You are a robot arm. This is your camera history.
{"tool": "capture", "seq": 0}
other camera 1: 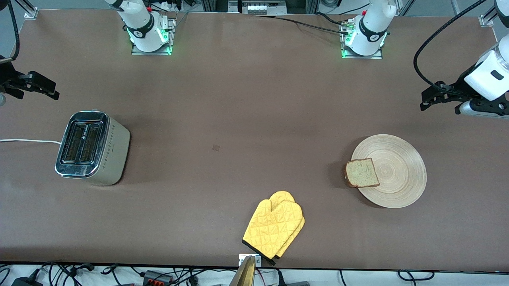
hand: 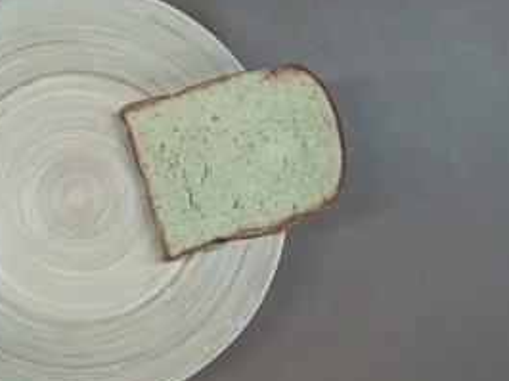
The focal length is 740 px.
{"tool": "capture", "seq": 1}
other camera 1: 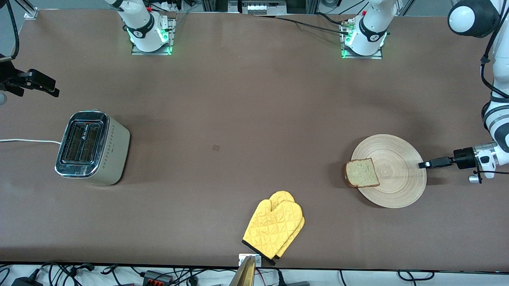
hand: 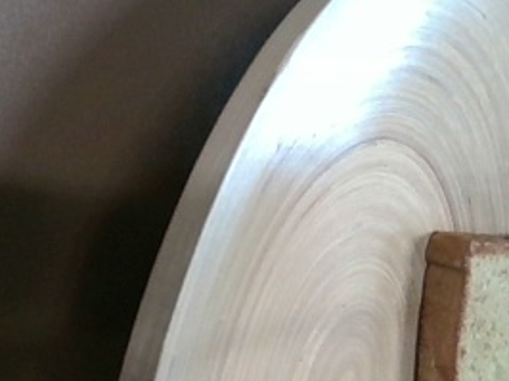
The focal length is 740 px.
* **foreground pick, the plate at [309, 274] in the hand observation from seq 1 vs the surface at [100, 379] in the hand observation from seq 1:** the surface at [100, 379] in the hand observation from seq 1
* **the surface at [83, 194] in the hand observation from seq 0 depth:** 55 centimeters
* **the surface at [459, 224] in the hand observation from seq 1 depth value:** 32 centimeters
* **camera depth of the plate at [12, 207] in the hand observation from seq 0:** 54 centimeters
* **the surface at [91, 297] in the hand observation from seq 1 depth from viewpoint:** 17 centimeters
